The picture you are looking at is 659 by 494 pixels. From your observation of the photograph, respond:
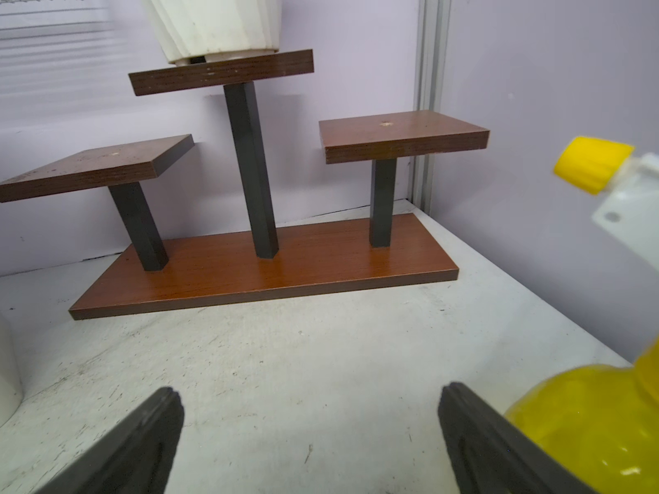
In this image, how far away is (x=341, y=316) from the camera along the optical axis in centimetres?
31.5

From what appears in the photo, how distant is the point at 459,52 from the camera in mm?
407

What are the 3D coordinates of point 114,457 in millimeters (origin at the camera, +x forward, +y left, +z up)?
(62, 51, -47)

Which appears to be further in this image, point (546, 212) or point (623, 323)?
point (546, 212)

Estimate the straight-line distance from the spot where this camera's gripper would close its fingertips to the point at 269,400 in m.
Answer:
0.164

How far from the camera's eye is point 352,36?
1.329 feet

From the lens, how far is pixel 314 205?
1.636ft

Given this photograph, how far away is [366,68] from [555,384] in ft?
1.425

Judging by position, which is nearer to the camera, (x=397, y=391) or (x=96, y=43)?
(x=397, y=391)

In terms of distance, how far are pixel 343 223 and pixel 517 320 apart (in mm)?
259

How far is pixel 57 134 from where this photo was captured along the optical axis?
1.147 ft

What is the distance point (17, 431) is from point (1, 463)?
24mm

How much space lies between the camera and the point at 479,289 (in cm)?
34.4

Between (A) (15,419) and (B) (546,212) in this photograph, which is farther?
(B) (546,212)

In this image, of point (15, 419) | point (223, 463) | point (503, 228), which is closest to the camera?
point (223, 463)

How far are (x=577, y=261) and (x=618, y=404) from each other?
0.249 meters

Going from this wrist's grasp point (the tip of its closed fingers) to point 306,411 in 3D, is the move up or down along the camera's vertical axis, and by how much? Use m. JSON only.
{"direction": "down", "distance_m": 0.076}

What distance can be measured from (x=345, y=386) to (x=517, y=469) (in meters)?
0.192

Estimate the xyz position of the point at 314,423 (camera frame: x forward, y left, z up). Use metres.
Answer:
(0.219, 0.013, -0.129)

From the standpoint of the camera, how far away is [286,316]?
0.319m

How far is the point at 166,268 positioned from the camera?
381 mm

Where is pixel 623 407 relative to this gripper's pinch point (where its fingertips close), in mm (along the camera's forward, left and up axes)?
(9, -108, -2)

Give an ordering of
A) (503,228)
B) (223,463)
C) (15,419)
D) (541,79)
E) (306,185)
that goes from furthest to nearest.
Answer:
1. (306,185)
2. (503,228)
3. (541,79)
4. (15,419)
5. (223,463)

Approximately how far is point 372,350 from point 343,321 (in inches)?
1.81

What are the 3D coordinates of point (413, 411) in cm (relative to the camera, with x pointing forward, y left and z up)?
(22.6, -6.5, -12.0)

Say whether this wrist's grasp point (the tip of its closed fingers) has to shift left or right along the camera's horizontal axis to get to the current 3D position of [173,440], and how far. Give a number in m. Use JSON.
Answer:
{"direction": "left", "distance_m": 0.046}

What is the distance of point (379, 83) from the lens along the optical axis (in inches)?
17.50
